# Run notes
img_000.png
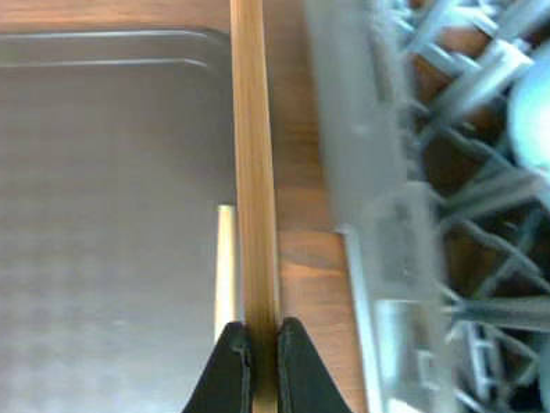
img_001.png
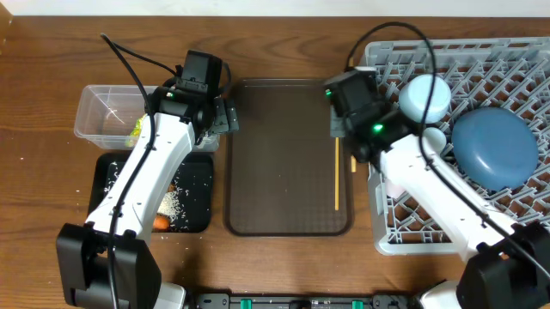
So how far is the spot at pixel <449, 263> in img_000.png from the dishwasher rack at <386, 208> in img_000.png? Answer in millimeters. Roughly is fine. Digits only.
88
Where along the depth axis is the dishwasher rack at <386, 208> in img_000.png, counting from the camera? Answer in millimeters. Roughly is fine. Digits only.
190
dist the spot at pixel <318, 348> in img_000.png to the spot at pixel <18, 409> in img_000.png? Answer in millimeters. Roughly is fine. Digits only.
155
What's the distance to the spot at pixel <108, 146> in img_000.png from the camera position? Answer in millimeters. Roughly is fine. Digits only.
254
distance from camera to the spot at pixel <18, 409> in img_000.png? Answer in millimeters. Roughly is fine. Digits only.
225
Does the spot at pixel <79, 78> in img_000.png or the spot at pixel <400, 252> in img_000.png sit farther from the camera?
spot at pixel <79, 78> in img_000.png
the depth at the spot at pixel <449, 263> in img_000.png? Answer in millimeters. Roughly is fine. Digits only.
255
